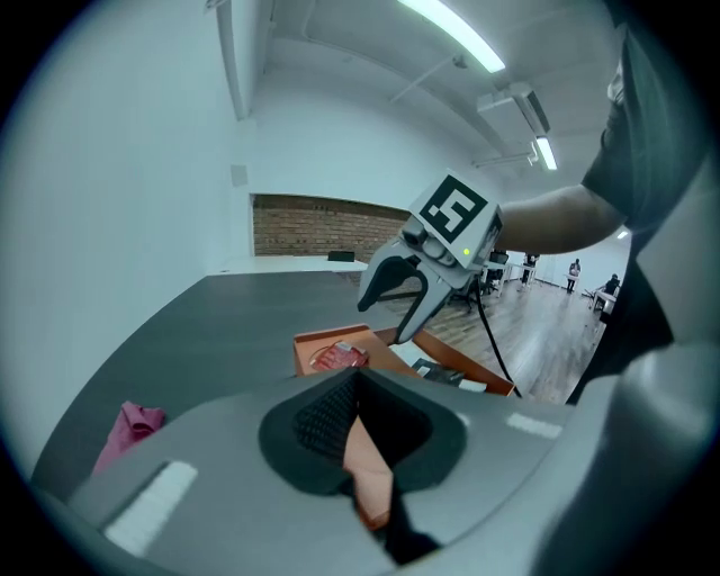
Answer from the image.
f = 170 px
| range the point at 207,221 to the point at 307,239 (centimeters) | 109 |
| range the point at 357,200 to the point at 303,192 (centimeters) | 59 |
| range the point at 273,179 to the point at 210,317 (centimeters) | 152 |
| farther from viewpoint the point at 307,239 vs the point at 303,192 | point at 307,239 |
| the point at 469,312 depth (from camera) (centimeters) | 236 |
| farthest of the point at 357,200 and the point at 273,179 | point at 357,200 |
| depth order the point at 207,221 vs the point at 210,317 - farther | point at 207,221 |
